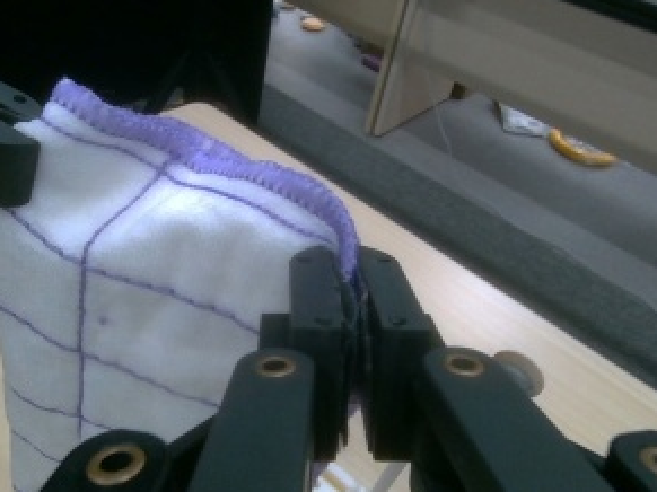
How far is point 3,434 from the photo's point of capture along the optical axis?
33.4 centimetres

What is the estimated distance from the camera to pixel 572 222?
1.694 m

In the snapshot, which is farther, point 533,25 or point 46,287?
point 533,25

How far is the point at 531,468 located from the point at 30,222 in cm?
11.5

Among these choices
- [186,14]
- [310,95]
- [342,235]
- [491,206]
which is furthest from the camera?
[310,95]

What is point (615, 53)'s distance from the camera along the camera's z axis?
1.295m

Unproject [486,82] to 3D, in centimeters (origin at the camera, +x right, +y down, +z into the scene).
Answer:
(47.9, -50.1, 154.4)

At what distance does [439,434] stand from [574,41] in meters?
1.527

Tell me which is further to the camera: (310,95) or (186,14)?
(310,95)

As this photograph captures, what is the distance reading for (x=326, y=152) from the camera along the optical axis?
1.744 meters

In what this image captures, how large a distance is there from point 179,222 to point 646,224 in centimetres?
201.0

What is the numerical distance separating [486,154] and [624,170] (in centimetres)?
57.7

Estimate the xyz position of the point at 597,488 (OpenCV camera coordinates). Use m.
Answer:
(0.026, 0.023, 0.049)

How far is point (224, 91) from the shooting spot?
5.216ft

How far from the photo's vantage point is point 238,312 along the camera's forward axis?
0.365 ft

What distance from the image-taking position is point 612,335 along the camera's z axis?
4.468ft

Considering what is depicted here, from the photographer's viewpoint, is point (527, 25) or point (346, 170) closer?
point (527, 25)

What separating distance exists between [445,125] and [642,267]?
0.855 metres

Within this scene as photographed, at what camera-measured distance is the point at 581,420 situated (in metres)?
0.434

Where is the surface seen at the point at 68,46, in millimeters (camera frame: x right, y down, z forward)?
(-665, -513, 1208)

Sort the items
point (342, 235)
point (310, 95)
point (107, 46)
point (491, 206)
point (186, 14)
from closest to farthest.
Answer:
point (342, 235)
point (107, 46)
point (186, 14)
point (491, 206)
point (310, 95)

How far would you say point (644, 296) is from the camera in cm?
149.2

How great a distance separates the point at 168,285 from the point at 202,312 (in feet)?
0.033
